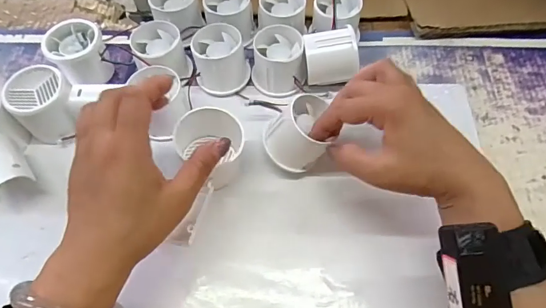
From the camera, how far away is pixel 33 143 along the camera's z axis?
1.307ft

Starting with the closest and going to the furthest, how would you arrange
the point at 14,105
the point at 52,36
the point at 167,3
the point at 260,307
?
1. the point at 260,307
2. the point at 14,105
3. the point at 52,36
4. the point at 167,3

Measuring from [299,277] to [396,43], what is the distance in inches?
11.24

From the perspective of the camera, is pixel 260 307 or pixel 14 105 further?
pixel 14 105

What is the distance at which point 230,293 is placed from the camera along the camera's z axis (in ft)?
1.051

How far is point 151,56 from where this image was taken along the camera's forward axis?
1.283 feet

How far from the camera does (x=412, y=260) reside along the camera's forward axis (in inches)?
12.84

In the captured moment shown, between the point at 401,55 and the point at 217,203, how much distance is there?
264 mm

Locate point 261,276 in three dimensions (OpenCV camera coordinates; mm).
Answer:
(-9, 103, 327)

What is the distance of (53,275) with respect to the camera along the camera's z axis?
0.242 meters

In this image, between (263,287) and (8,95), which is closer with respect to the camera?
(263,287)

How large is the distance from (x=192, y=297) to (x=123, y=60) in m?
0.277

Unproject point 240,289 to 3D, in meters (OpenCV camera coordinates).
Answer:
(-0.027, 0.112, 0.322)

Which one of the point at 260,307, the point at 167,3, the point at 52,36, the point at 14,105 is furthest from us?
the point at 167,3

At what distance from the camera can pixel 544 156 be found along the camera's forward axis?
0.376m

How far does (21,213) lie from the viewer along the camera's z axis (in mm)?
361

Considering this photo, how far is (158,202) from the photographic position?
25.9cm

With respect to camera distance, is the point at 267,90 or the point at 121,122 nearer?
the point at 121,122

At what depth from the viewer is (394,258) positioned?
0.331 metres

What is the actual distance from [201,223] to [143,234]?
0.091 metres

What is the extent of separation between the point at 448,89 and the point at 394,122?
0.173 m

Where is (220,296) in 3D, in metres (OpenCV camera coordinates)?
(-0.043, 0.117, 0.320)

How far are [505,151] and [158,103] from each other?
0.325 metres
